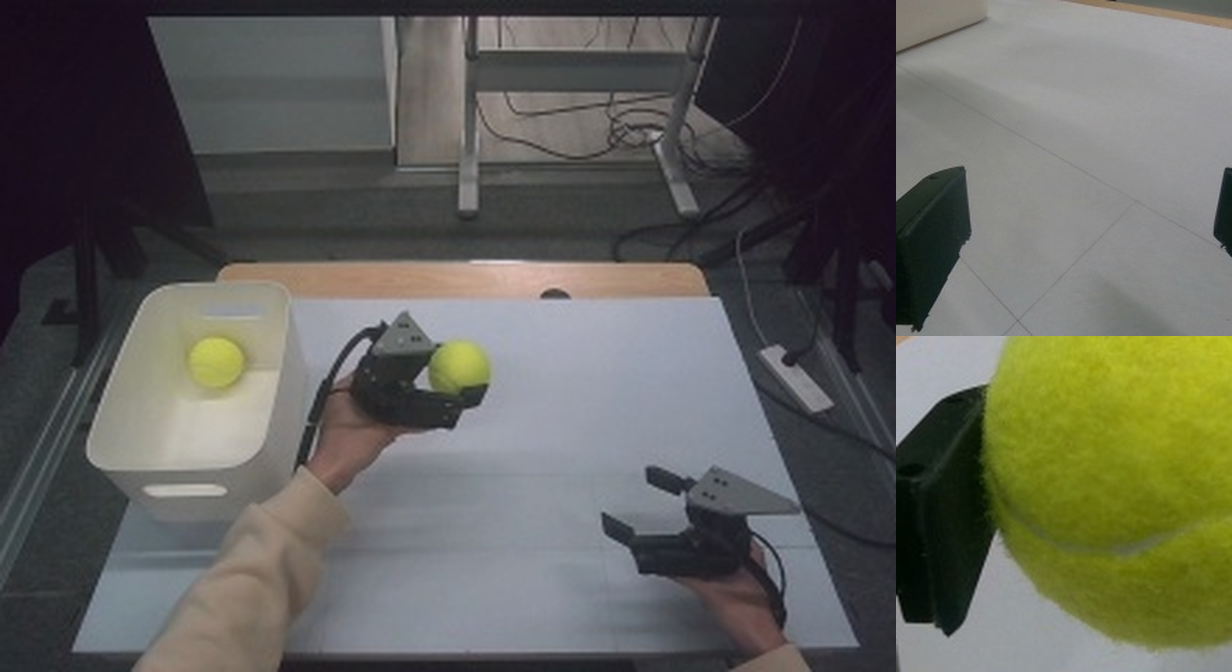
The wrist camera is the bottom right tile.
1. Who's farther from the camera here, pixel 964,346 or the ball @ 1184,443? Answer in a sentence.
Of pixel 964,346 and the ball @ 1184,443, the one farther from the camera is pixel 964,346.
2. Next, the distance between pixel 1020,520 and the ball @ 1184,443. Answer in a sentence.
Between pixel 1020,520 and the ball @ 1184,443, the distance is 3.2 cm.
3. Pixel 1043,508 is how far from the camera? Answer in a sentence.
Relative to the camera, pixel 1043,508 sits at a depth of 7.9 cm.
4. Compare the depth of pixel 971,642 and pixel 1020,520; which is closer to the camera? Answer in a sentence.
Between pixel 971,642 and pixel 1020,520, the one more in the foreground is pixel 1020,520.
